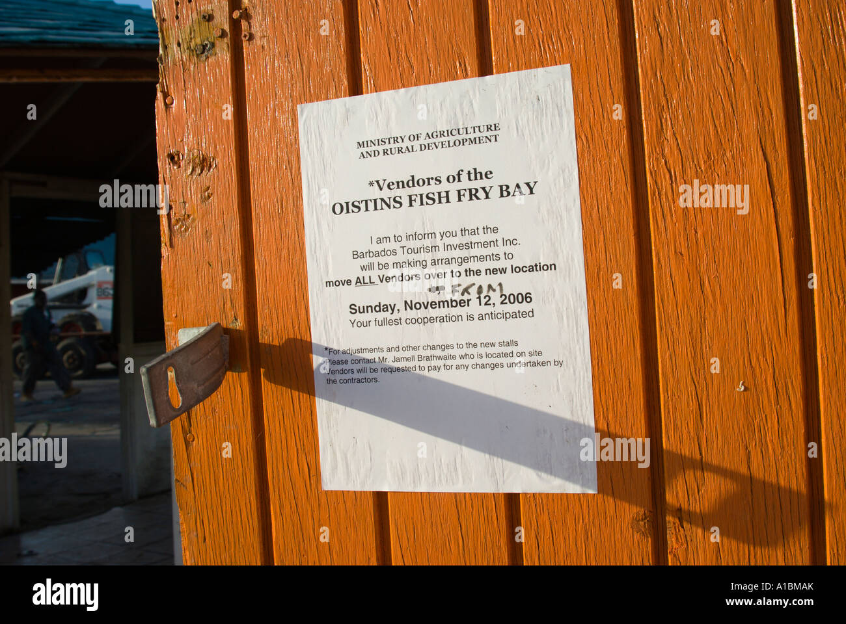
width across the white paper notice at [448, 288]: 18.2 cm
est. length of the white paper notice at [448, 288]: 26.9 cm
gripper opening for the metal hasp plate at [188, 372]: 4.1 cm
the white paper notice at [448, 288] distance from the metal hasp plate at [188, 372]: 18.0 cm
